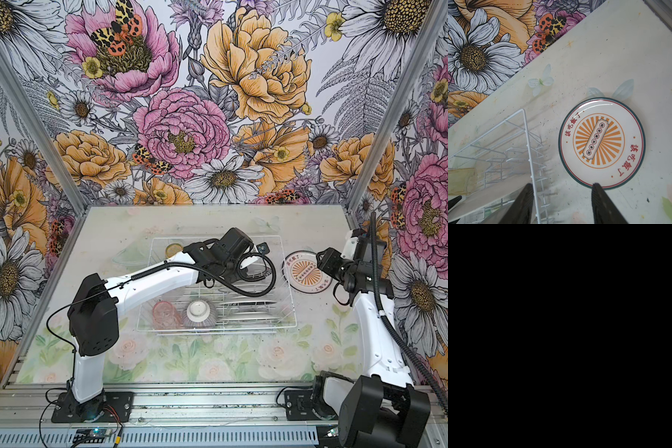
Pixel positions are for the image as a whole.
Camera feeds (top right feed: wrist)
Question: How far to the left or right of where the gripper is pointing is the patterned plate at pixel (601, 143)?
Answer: right 87 millimetres

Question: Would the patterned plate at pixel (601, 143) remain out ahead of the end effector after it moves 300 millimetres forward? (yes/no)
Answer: no

